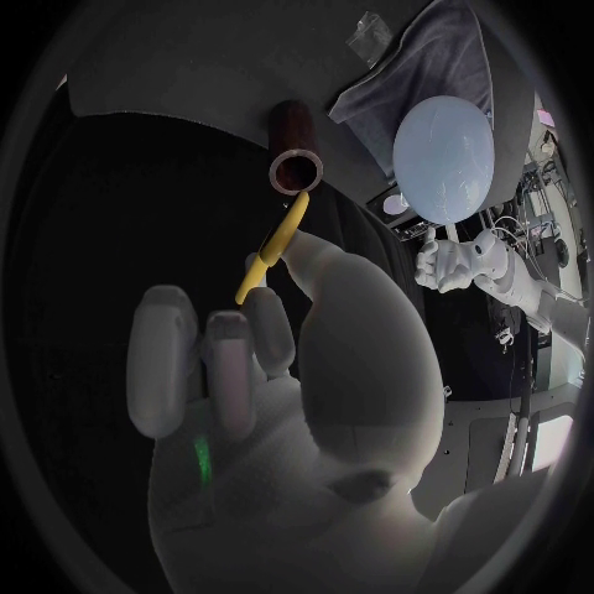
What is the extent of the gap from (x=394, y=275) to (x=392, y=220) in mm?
1009

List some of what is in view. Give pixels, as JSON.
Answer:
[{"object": "balloon", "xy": [444, 162]}, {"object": "scissors", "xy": [276, 245]}]

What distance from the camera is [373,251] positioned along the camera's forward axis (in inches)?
45.78

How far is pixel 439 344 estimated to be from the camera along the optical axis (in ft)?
5.726

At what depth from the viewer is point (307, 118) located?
21.0 cm

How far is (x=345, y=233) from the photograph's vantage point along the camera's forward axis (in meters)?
0.954

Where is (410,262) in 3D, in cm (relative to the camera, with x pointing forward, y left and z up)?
(185.7, -154.2, 34.3)

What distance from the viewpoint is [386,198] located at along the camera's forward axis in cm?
43.7

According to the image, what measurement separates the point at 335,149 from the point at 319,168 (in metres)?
0.139

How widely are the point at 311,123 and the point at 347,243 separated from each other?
78.4cm

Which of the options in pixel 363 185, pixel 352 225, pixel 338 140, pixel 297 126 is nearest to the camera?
pixel 297 126

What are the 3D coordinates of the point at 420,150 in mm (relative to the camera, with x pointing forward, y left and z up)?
(165, -186, 170)

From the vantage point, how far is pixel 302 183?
262mm

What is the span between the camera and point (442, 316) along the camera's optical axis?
5.859ft

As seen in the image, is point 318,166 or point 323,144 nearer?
point 318,166

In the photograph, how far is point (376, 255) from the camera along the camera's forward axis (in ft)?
3.916

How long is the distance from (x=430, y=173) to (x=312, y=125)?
7.54 inches

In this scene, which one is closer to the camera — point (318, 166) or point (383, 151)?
point (318, 166)
